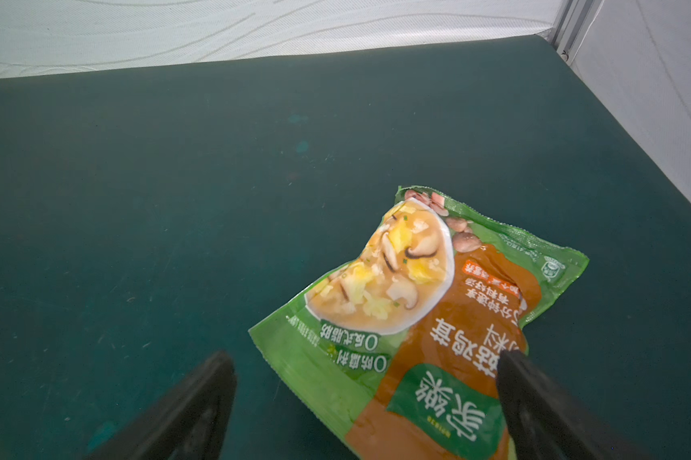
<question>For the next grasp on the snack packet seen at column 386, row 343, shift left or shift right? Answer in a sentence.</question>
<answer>Horizontally, the snack packet seen at column 386, row 343 is offset from the gripper to the right.</answer>
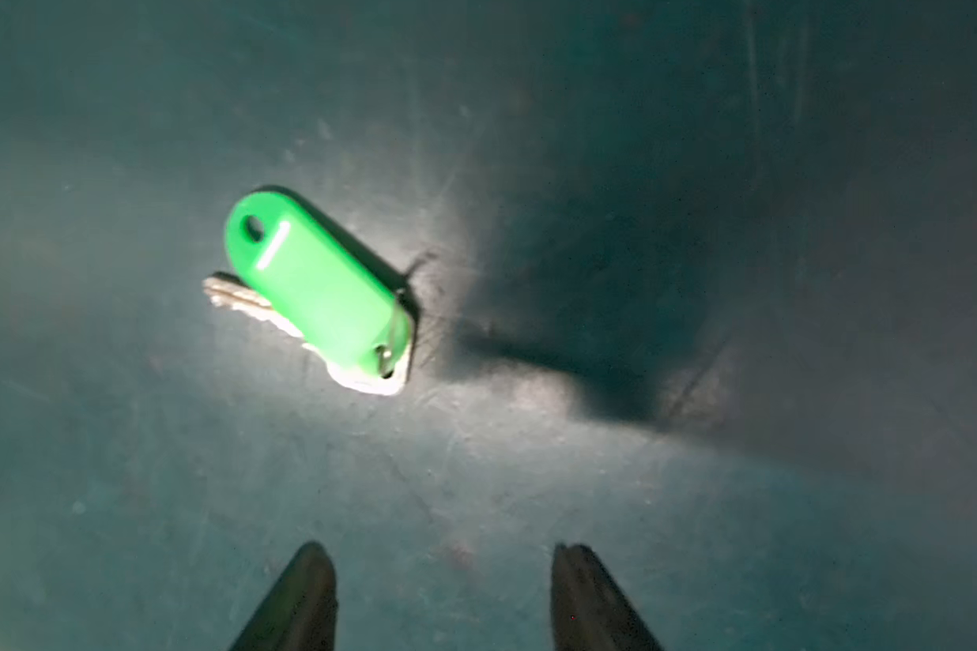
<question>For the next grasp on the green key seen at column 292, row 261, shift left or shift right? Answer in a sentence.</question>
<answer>Horizontally, the green key seen at column 292, row 261 is offset from the gripper to the left.</answer>
